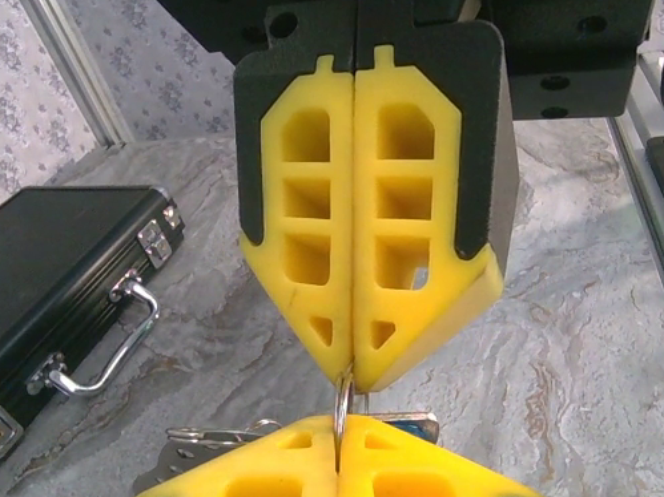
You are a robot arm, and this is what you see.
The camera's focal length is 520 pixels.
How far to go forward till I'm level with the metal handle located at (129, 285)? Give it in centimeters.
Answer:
That'd be 31.5cm.
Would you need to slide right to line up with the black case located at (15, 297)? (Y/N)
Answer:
N
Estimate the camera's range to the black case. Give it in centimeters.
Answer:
I'd say 39.9cm.
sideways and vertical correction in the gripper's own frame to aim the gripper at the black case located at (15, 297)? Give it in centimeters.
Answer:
It's 24.5cm left and 13.2cm down.
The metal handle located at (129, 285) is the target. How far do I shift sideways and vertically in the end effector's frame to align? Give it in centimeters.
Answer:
Move 17.2cm left and 14.3cm down.
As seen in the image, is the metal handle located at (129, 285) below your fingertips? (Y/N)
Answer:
N.
